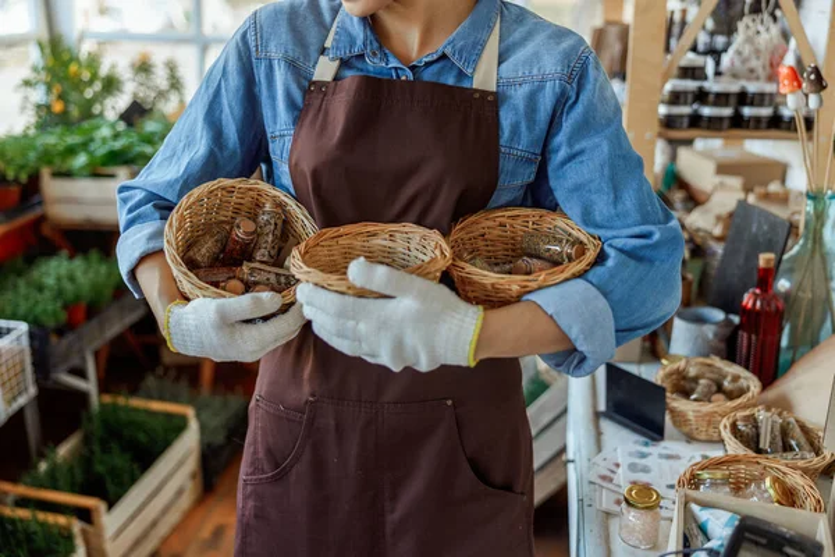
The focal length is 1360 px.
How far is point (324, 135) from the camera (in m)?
1.610
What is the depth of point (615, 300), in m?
1.561
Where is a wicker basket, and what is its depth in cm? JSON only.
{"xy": [370, 247], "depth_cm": 159.2}
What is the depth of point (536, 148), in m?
1.618
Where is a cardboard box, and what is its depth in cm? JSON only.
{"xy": [725, 166], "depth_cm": 267.9}
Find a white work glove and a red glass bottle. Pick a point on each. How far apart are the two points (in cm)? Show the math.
White work glove: pixel (395, 319), depth: about 147.5 cm
Red glass bottle: pixel (760, 325), depth: about 212.3 cm
Offset across the image: about 55.9 cm
Depth offset = 212.3 - 147.5 = 64.8 cm
Straight-line distance = sqrt(offset across the image^2 + depth offset^2) = sqrt(55.9^2 + 64.8^2) = 85.6 cm
